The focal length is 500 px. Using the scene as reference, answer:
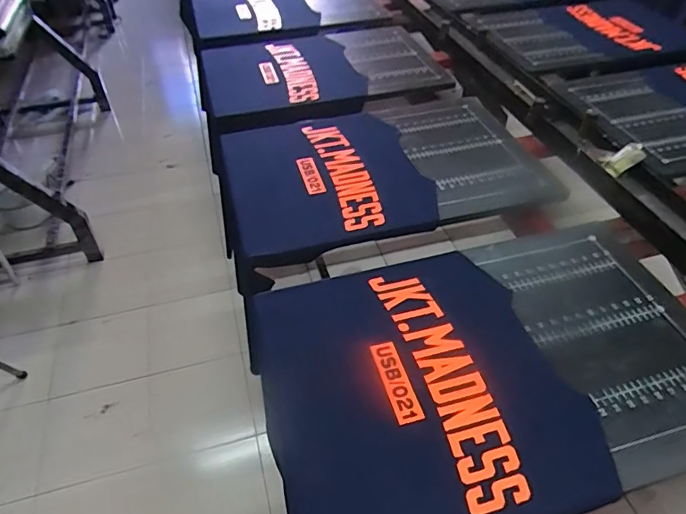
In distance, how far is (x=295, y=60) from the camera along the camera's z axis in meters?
1.284

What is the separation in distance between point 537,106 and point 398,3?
2.605 feet

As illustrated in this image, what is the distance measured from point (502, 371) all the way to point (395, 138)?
0.558 metres

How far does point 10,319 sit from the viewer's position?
1648 millimetres

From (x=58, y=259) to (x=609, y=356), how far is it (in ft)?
5.847

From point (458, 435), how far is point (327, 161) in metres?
0.591

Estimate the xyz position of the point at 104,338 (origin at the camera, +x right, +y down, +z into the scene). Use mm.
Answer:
(-780, 268, 1638)

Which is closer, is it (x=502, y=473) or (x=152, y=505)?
(x=502, y=473)

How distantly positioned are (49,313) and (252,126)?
3.685 ft

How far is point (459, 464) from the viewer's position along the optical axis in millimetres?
563

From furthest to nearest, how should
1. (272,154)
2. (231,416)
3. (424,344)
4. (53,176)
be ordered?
(53,176)
(231,416)
(272,154)
(424,344)

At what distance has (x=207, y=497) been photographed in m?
1.336

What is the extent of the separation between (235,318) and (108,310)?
1.426 feet

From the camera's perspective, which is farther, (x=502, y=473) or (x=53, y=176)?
(x=53, y=176)

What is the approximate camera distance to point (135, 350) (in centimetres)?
160.6

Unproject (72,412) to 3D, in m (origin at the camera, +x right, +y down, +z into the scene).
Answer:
(-0.779, 0.447, 1.443)

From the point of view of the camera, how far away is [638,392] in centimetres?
62.0

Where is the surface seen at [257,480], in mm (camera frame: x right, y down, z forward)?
(-231, 605, 1359)

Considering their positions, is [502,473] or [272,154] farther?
[272,154]

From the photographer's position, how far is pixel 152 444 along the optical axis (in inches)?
55.76

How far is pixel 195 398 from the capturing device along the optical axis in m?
1.510

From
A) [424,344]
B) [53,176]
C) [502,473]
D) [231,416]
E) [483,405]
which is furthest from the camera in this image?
[53,176]

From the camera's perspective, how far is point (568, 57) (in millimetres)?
1317
